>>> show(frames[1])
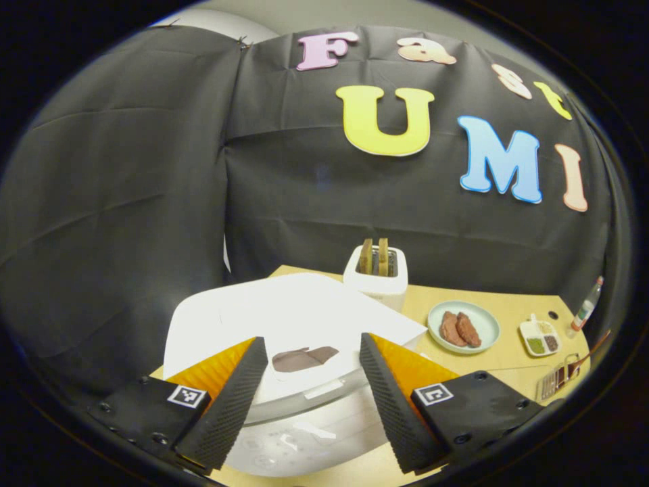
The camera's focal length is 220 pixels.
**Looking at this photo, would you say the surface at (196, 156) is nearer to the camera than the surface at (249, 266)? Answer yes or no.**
yes

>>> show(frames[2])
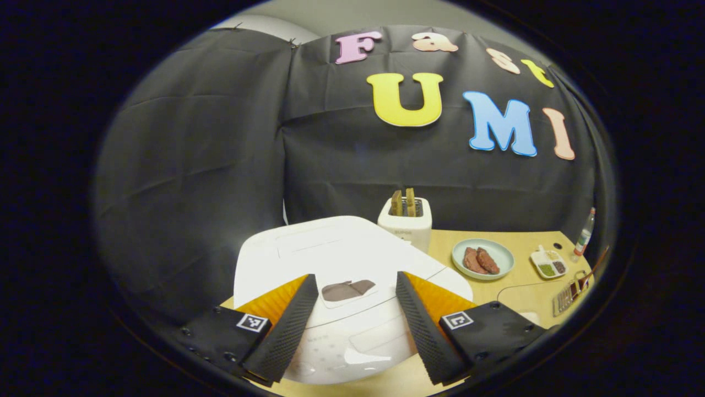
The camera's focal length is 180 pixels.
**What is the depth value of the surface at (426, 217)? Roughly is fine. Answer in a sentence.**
The depth is 43 cm.

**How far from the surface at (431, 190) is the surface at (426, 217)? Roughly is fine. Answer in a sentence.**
The distance is about 33 cm.

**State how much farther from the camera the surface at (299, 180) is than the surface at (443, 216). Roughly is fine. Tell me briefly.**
23 cm.

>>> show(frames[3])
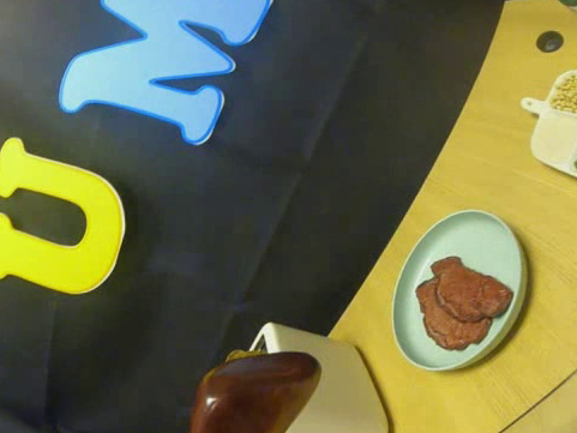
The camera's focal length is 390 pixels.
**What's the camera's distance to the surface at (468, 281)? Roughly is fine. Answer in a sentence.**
I'd estimate 41 cm.

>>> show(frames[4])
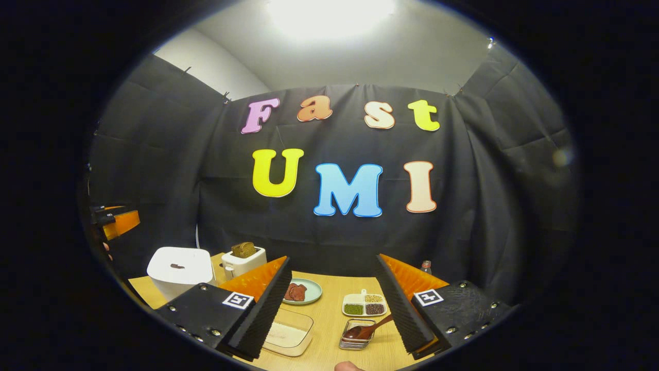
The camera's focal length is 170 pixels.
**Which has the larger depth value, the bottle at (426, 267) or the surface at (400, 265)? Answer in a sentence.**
The bottle at (426, 267) is the farther one.

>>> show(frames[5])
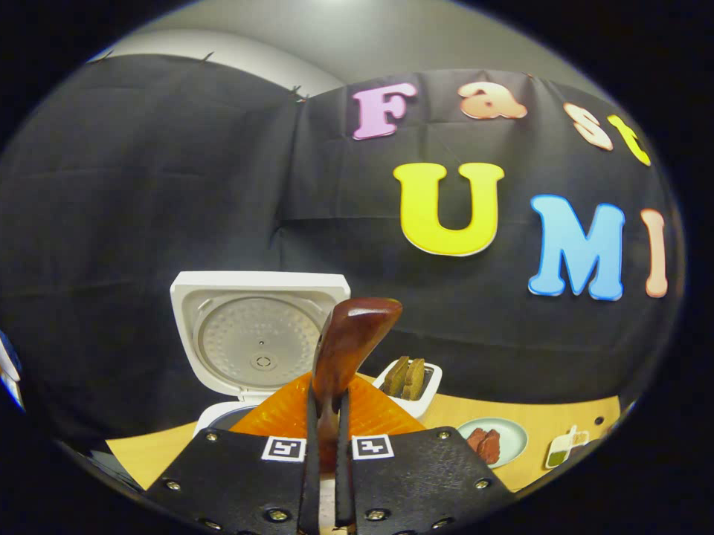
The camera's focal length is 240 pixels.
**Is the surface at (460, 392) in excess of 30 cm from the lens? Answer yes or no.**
yes

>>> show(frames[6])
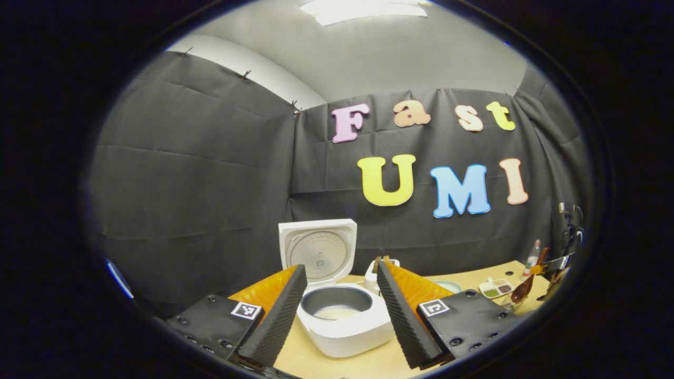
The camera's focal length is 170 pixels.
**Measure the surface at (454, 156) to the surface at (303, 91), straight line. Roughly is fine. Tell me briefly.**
Around 273 cm.

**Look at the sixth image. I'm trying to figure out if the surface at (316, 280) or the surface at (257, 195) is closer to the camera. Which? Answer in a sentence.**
I'd say the surface at (316, 280).

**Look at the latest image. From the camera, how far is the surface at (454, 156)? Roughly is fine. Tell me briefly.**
Somewhere near 80 cm.

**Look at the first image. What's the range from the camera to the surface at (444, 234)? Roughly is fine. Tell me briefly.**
67 cm or so.

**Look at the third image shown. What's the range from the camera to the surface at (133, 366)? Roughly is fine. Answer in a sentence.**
The camera is 75 cm from the surface at (133, 366).

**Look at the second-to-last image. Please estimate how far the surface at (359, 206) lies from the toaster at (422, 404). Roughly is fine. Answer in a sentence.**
I get 71 cm.

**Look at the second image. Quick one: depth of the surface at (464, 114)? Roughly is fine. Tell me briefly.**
55 cm.

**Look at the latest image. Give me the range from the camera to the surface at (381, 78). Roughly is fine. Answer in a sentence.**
The depth is 211 cm.

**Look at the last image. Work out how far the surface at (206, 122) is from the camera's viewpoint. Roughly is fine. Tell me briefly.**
Estimated at 63 cm.

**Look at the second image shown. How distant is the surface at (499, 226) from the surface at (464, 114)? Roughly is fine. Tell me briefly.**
roughly 59 cm

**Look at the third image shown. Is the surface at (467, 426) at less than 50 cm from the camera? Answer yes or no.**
yes

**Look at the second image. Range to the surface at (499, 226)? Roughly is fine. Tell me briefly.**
Maybe 60 cm.

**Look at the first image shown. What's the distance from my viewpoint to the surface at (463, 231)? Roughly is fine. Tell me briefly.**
Maybe 64 cm.

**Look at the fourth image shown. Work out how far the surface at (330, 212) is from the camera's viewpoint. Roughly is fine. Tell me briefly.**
About 84 cm.

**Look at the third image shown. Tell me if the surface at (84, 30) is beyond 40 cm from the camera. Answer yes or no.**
yes

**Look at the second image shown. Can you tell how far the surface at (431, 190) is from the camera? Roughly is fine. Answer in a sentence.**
I'd estimate 70 cm.

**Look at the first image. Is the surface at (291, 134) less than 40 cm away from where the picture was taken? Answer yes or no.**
no

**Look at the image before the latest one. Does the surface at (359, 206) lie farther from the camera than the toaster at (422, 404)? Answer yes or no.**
yes

